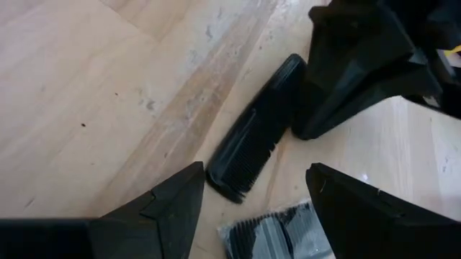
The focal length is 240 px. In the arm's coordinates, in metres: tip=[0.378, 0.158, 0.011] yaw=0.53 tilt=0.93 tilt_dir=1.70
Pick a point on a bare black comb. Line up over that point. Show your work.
Bare black comb: pixel (242, 154)
Where the gripper would land: (238, 179)
Error right in the picture ≈ 0.002 m
Error up in the picture ≈ 0.014 m
Picture right, in the arm's axes = (cos(yaw), sin(yaw)) = (cos(0.53), sin(0.53)) = (0.863, 0.506)
Picture up, in the arm's axes = (-sin(yaw), cos(yaw)) = (-0.506, 0.863)
Move = error right · picture right + error up · picture up = 0.002 · (0.863, 0.506) + 0.014 · (-0.506, 0.863) = (-0.005, 0.013) m
New position = tip + move = (0.378, 0.158) + (-0.005, 0.013) = (0.373, 0.171) m
Distance to move = √((-0.005)² + 0.013²) = 0.014 m
Lined up already (within 0.02 m)? 0.014 < 0.02, so yes
